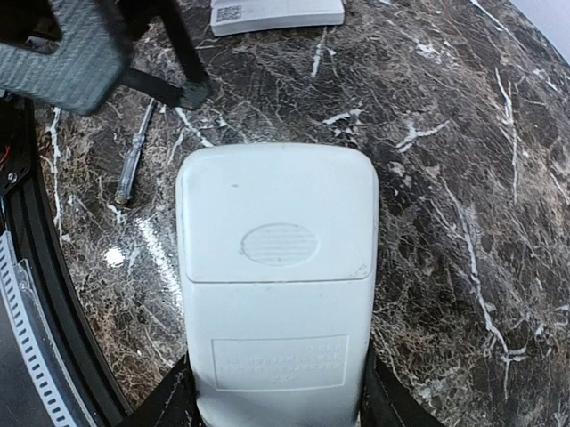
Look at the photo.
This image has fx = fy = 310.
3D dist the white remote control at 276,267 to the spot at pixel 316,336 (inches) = 0.9
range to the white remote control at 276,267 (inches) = 3.0
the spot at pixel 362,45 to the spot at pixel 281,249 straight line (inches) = 11.9
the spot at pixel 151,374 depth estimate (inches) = 3.0
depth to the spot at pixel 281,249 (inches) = 3.0
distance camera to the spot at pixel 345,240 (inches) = 3.0
